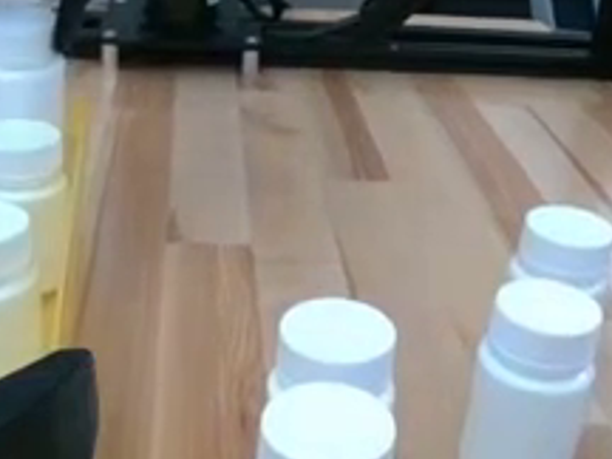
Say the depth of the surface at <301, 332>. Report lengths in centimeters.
Roughly 27.5 centimeters from the viewpoint.
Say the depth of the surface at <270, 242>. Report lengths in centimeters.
Roughly 47.6 centimeters from the viewpoint.
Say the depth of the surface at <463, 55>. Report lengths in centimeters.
Roughly 74.9 centimeters from the viewpoint.
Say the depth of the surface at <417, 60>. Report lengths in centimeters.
Roughly 74.8 centimeters from the viewpoint.
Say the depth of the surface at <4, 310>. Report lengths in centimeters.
Roughly 32.4 centimeters from the viewpoint.
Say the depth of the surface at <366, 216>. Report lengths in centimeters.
Roughly 50.8 centimeters from the viewpoint.
